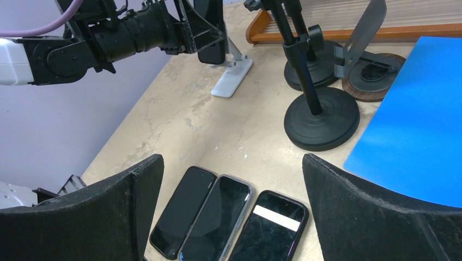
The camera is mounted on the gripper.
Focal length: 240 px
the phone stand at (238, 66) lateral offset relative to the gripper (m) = 0.008 right
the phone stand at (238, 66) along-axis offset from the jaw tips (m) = 0.377
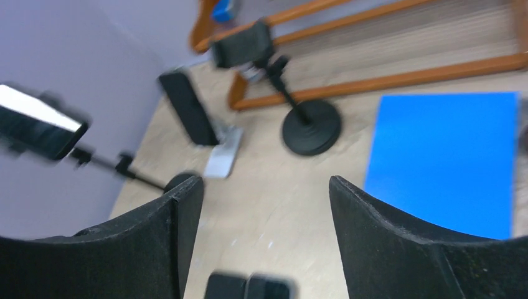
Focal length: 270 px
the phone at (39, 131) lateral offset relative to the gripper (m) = 0.295 left
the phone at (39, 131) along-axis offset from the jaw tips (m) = 0.157
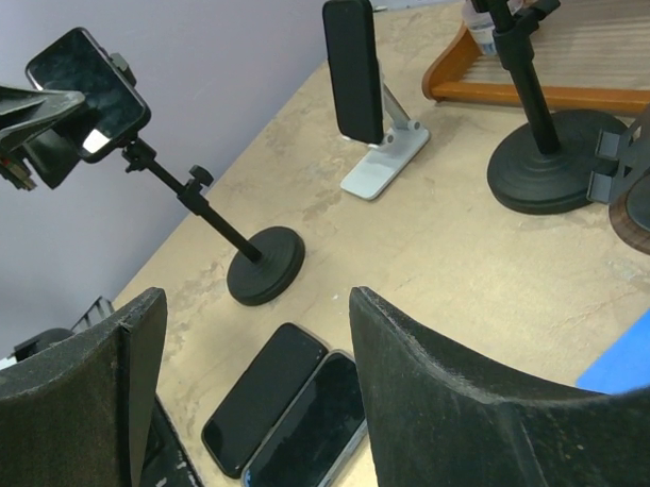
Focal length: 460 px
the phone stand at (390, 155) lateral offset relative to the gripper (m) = 0.153 right
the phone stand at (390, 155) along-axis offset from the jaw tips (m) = 0.345
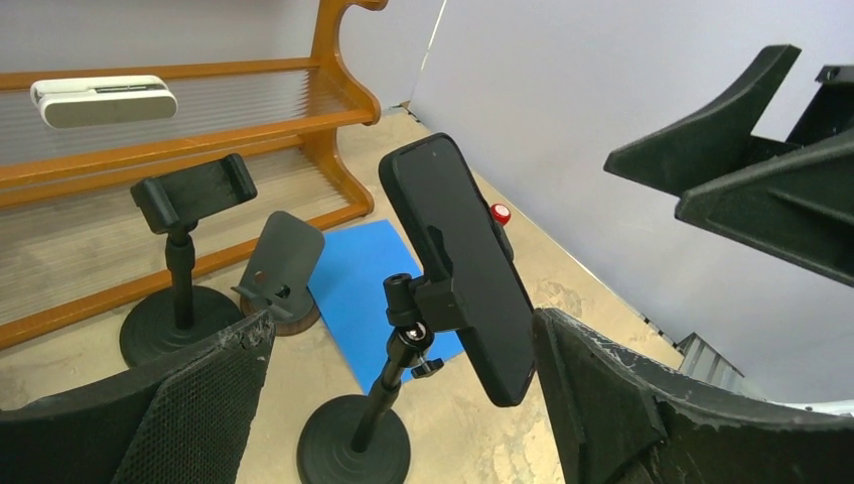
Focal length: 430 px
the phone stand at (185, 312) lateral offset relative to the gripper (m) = 0.231 left
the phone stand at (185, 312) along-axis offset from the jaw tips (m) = 0.152
